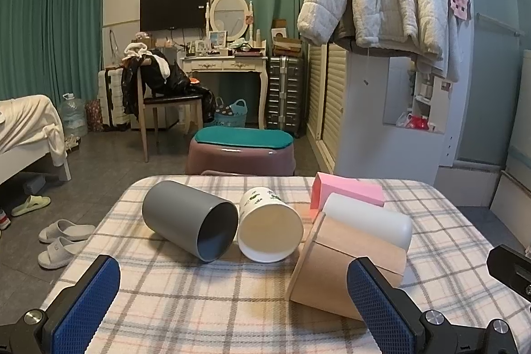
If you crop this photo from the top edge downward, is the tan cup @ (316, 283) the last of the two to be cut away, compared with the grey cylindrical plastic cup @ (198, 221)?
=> Yes
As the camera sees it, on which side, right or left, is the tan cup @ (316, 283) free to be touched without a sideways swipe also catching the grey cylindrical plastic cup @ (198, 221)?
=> Right
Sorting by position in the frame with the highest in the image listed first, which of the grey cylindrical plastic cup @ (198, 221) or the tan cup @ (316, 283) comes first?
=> The grey cylindrical plastic cup
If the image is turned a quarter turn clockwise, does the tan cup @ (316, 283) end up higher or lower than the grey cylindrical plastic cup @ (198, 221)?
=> Lower
